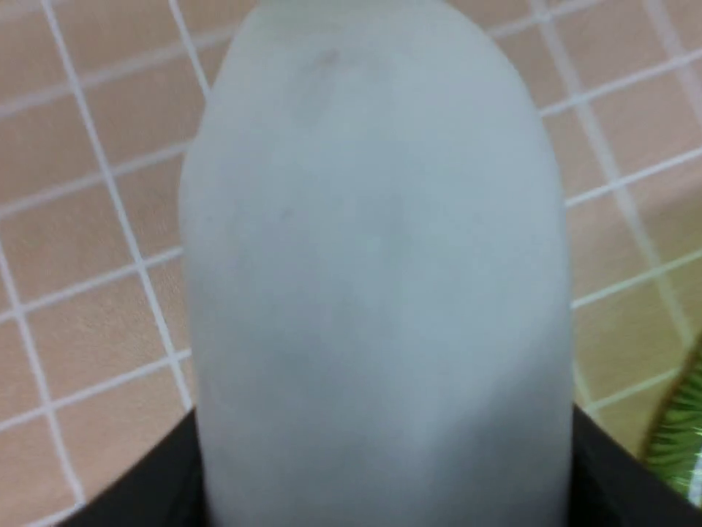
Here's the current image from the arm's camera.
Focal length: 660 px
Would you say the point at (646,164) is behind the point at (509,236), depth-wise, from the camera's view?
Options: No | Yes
Yes

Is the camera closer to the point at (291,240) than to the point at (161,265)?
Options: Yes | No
Yes

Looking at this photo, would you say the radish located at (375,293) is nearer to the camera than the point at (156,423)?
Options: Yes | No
Yes

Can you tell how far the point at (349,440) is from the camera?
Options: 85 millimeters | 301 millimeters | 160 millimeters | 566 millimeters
85 millimeters

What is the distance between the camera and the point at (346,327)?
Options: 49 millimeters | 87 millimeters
87 millimeters

